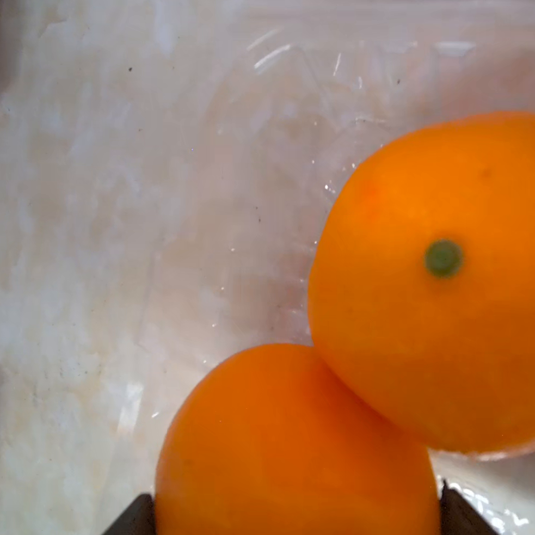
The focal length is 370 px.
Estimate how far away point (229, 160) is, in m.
0.161
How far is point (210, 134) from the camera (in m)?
0.165
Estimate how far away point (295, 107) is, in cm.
14.7
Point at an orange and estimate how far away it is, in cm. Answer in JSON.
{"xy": [297, 511], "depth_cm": 7.7}
